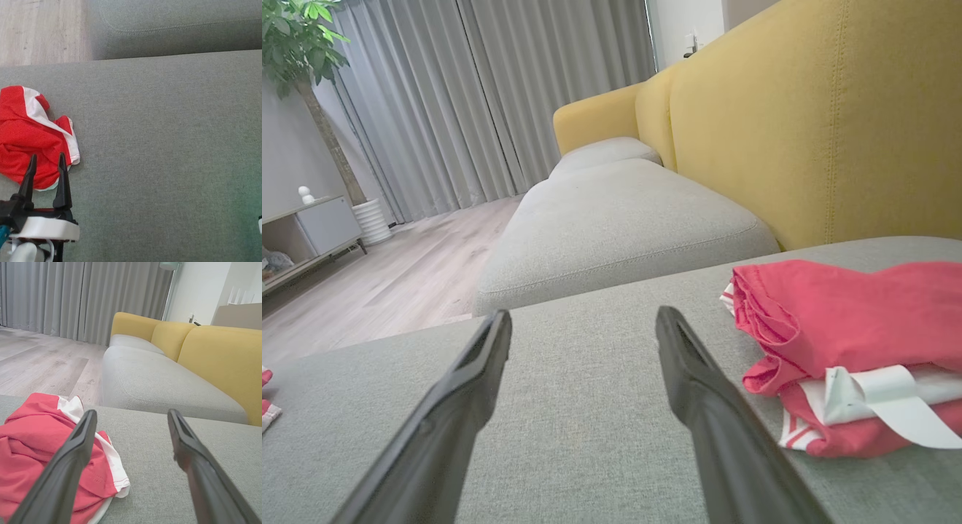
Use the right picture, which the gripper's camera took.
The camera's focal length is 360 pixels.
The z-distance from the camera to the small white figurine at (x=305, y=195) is 245cm.
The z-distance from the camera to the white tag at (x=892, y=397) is 19cm.
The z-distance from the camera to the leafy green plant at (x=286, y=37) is 235cm.
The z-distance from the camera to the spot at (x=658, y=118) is 169cm.
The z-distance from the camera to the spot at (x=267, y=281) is 190cm.
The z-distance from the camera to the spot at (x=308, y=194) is 246cm.
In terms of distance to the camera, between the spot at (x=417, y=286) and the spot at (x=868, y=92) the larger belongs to the spot at (x=417, y=286).
